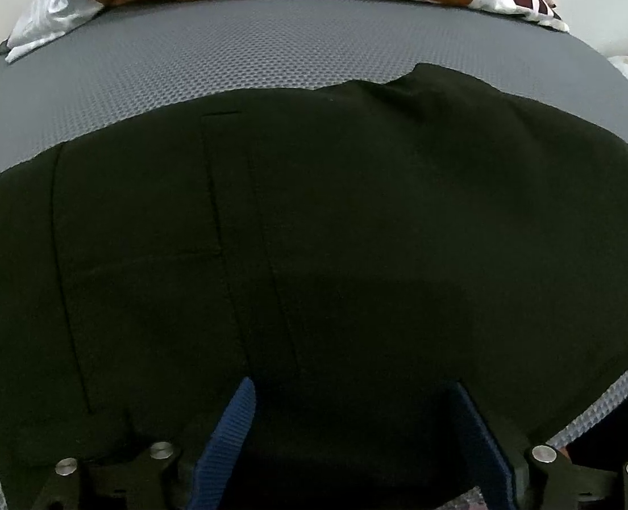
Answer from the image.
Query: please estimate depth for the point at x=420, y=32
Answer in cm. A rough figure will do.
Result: In this image, the depth of the point at x=420, y=32 is roughly 31 cm.
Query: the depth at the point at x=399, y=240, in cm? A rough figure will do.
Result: Relative to the camera, the point at x=399, y=240 sits at a depth of 13 cm.
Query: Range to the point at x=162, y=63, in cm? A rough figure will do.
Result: From the viewpoint of this photo, the point at x=162, y=63 is 24 cm away.
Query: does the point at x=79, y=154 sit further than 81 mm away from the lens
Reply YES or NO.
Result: YES
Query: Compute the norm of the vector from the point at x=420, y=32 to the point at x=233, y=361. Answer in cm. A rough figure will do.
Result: As the crow flies, the point at x=420, y=32 to the point at x=233, y=361 is 37 cm.
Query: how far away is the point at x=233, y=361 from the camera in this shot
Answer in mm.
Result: The point at x=233, y=361 lies at roughly 109 mm from the camera.
